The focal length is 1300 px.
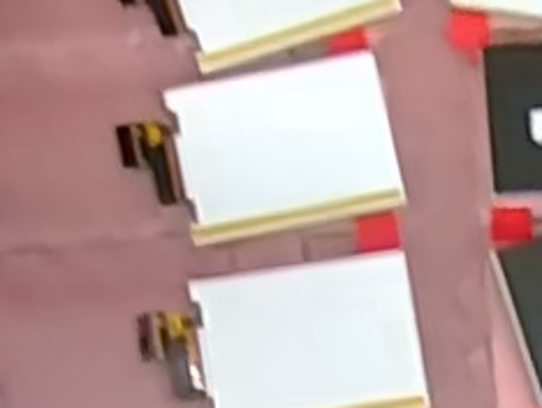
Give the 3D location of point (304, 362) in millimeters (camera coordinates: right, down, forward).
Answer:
(7, 34, 275)

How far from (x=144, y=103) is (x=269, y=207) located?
3.5cm

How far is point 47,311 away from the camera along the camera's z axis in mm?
280

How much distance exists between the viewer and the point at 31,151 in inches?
11.30

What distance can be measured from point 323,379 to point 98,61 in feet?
0.28

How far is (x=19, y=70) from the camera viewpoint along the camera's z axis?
0.29 meters

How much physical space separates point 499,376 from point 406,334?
2.3 cm

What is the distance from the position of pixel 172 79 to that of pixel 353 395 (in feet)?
0.26

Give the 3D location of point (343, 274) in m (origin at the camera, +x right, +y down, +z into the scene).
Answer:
(0.016, 0.015, 0.280)

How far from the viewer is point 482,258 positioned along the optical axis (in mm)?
285

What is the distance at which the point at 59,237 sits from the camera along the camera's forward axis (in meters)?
0.28

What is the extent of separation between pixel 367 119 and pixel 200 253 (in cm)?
4.7

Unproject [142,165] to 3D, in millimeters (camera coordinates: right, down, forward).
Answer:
(-27, -8, 285)

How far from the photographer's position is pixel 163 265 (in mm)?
282

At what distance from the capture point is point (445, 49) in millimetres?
291

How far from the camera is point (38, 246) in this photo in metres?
0.28

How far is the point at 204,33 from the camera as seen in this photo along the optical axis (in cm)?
29.0

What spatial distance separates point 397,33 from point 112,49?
0.06 metres
